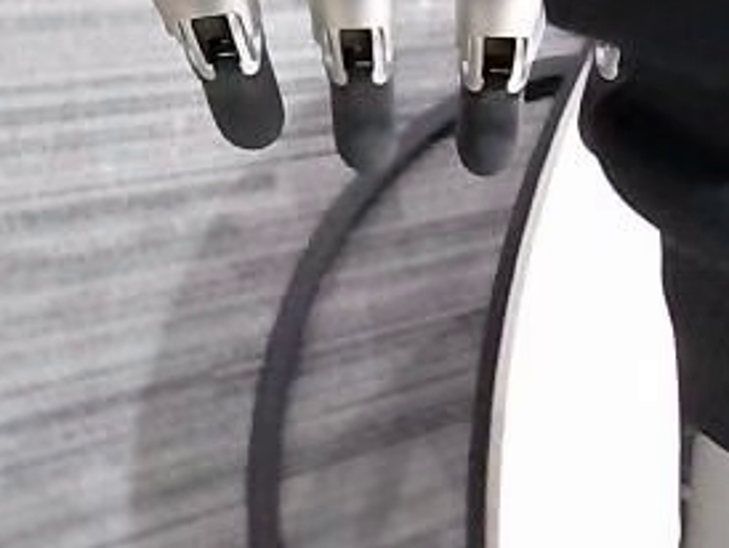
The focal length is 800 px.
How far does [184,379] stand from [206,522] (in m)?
0.101

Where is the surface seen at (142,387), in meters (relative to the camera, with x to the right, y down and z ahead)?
(-0.150, 0.079, 0.564)

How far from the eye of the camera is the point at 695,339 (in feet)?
0.243

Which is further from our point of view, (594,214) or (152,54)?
(152,54)

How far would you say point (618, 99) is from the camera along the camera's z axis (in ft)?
0.236

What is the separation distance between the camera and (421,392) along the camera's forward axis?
60.9cm

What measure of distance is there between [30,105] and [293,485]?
310 millimetres

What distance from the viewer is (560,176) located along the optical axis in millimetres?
290

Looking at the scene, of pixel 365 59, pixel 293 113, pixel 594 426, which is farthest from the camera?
pixel 293 113

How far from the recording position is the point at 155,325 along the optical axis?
0.574 metres

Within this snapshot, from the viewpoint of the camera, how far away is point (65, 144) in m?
0.579

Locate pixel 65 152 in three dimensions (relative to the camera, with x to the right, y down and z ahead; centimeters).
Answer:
(-19.8, -7.8, 57.8)

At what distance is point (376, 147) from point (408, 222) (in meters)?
0.428

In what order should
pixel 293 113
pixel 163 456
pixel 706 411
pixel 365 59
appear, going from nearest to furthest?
1. pixel 706 411
2. pixel 365 59
3. pixel 163 456
4. pixel 293 113

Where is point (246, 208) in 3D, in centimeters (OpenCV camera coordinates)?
(-8.4, -4.5, 60.7)

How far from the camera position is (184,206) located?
595 millimetres

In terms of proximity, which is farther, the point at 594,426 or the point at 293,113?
the point at 293,113

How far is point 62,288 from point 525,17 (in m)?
0.469

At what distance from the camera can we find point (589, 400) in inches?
10.94

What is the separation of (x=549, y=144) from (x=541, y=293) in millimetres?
59

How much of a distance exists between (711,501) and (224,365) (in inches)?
20.57

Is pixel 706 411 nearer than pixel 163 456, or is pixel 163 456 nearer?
pixel 706 411

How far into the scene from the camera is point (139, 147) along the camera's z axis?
593 millimetres
